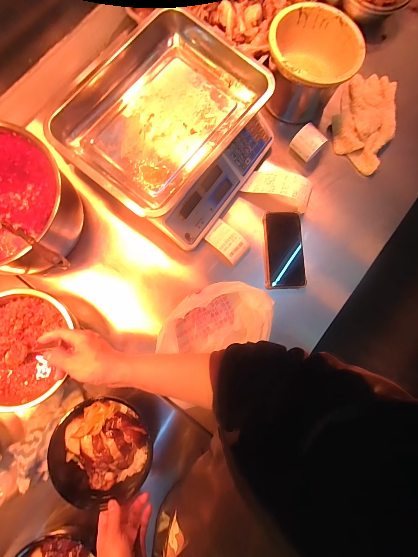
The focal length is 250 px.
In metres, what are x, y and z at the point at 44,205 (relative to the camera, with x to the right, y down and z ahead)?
(-0.274, -0.121, 0.421)

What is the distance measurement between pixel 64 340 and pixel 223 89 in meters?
0.533

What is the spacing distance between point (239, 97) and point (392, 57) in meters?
0.500

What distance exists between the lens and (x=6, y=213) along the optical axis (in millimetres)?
419

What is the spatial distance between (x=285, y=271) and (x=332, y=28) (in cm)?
51.6

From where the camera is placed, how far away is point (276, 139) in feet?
2.012

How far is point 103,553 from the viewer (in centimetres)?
36.3

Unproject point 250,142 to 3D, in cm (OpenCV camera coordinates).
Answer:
(8.9, -29.1, 54.1)

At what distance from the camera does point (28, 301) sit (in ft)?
1.488

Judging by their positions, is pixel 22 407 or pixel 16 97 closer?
pixel 22 407

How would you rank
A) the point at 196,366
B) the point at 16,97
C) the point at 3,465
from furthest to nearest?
the point at 16,97
the point at 3,465
the point at 196,366

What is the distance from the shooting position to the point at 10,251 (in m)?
0.421

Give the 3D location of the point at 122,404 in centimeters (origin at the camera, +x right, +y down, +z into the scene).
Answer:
(-15.4, 22.4, 45.6)

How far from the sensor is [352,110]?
1.981 feet

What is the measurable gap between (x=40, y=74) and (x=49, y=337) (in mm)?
582

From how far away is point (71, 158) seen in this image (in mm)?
416

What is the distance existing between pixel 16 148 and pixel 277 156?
53.1 cm

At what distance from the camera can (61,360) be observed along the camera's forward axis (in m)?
0.335

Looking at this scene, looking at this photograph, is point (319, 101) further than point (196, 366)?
Yes

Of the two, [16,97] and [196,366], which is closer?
[196,366]

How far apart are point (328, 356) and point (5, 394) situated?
1.721 ft

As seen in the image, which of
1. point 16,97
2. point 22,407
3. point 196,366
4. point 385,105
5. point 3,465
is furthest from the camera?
point 385,105

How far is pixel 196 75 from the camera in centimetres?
49.4
